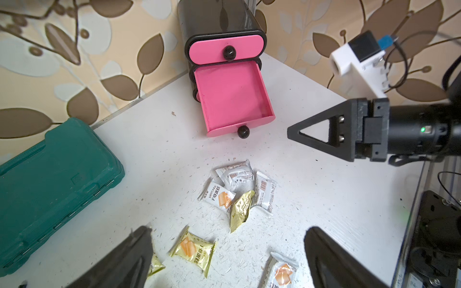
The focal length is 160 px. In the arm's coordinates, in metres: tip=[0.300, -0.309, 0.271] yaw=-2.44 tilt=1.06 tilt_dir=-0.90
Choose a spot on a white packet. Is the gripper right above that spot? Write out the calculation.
White packet: pixel (282, 268)
Going straight down, the gripper lands at: (223, 251)
Error right in the picture: about 0.108 m
Error up in the picture: about -0.026 m
Picture right, in the arm's axes = (cos(yaw), sin(yaw)) = (cos(-2.44), sin(-2.44)) = (-0.764, -0.645)
Picture up, in the arm's axes = (-sin(yaw), cos(yaw)) = (0.645, -0.764)
Move = error right * picture right + error up * picture up = 0.108 * (-0.764, -0.645) + (-0.026) * (0.645, -0.764) = (-0.099, -0.050) m
New position = tip + move = (0.300, -0.309) + (-0.099, -0.050) = (0.201, -0.359) m
Distance to move = sqrt((-0.099)^2 + (-0.050)^2) = 0.111 m
Lined up (within 0.02 m)? 0.111 >= 0.02, so no
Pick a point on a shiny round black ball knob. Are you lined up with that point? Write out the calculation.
Shiny round black ball knob: pixel (229, 52)
Going straight down, the gripper lands at: (223, 251)
Error right in the picture: about 0.006 m
Error up in the picture: about 0.357 m
Picture right, in the arm's axes = (cos(yaw), sin(yaw)) = (cos(-2.44), sin(-2.44)) = (-0.764, -0.645)
Picture up, in the arm's axes = (-sin(yaw), cos(yaw)) = (0.645, -0.764)
Move = error right * picture right + error up * picture up = 0.006 * (-0.764, -0.645) + 0.357 * (0.645, -0.764) = (0.226, -0.277) m
New position = tip + move = (0.300, -0.309) + (0.226, -0.277) = (0.526, -0.586) m
Distance to move = sqrt(0.226^2 + (-0.277)^2) = 0.357 m
Lined up (within 0.02 m)? 0.357 >= 0.02, so no
